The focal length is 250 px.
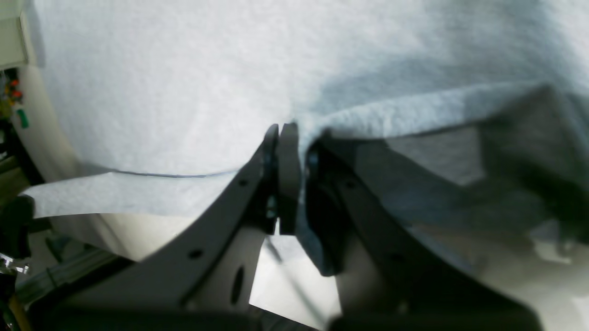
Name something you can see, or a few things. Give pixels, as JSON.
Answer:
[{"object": "T-shirt", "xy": [184, 92]}]

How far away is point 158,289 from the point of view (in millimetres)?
49
